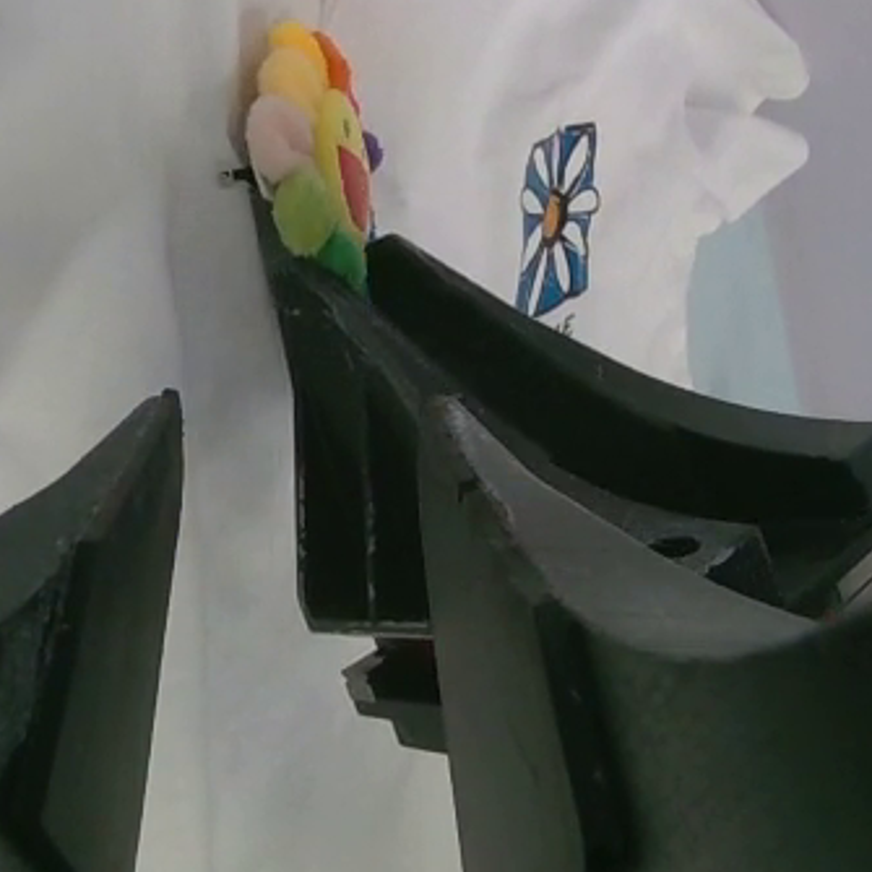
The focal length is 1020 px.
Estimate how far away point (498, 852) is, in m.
0.093
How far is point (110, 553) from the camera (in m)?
0.098
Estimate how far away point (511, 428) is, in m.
0.215
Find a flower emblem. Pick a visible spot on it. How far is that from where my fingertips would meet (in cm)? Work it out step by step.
Where the fingertips would meet: pixel (295, 423), depth ~ 14.9 cm
Flower emblem: pixel (555, 201), depth ~ 38.9 cm
Forward = object depth - fingertip depth = 38.9 - 14.9 = 24.0 cm
Right of the fingertips ~ 9.7 cm
Down from the fingertips ~ -5.6 cm
Total distance = sqrt(forward**2 + right**2 + down**2) = sqrt(24.0**2 + 9.7**2 + (-5.6)**2) = 26.5 cm
